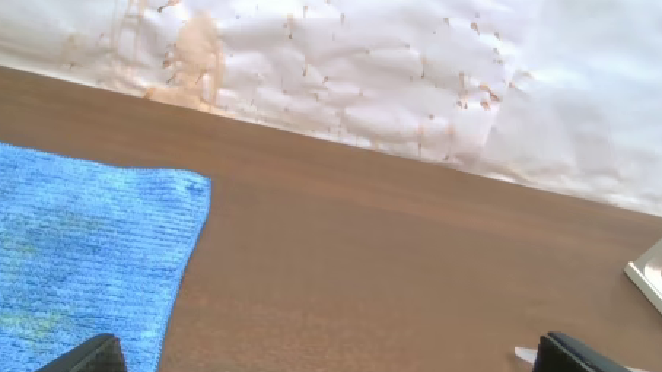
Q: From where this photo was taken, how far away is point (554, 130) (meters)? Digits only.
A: 0.638
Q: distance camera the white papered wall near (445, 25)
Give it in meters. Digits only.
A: 0.566
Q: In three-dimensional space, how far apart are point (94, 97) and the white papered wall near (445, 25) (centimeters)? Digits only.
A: 42.2
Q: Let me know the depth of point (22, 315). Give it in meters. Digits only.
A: 0.274
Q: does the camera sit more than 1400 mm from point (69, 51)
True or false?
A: False
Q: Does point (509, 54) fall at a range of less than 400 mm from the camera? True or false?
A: False
